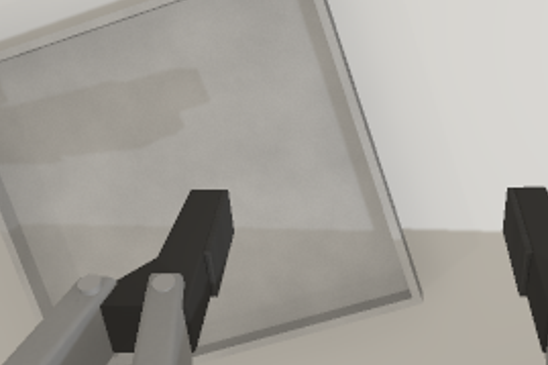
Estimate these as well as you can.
**For the fingers to point straight at pixel (322,325), how much horizontal and vertical travel is needed?**
1.8 centimeters left and 12.7 centimeters down.

**Robot, how far are your fingertips from the tray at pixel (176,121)?**
Approx. 15.3 centimeters.

**What lateral and vertical jog brings the TCP onto the line toward pixel (402,255)?**
1.6 centimeters right and 9.5 centimeters down.

**Distance the end effector must still advance to draw level with pixel (402,255)?**
Approx. 8.5 centimeters.

**How far ahead, along the approach direction, is pixel (322,325) from the gripper fingers?**
Approx. 7.5 centimeters.

